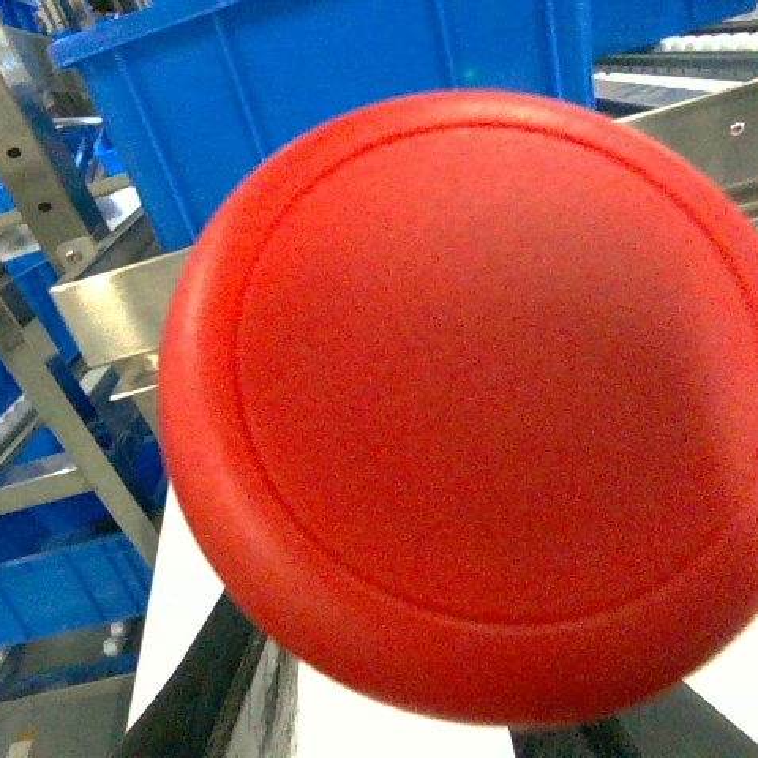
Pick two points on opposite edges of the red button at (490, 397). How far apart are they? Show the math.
True size ~ 6.5 cm
Opposite edges: (490, 92), (490, 722)
Size in pixels = 722 - 92 = 630 px
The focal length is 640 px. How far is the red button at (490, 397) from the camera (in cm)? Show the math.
Depth = focal length * true size / size in pixels = 640 * 6.5 / 630 = 6.6 cm
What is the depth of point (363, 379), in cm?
6.3
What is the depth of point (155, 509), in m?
0.774
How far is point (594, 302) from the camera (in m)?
0.063
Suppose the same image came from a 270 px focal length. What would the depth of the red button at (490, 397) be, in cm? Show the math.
Depth = focal length * true size / size in pixels = 270 * 6.5 / 630 = 2.8 cm
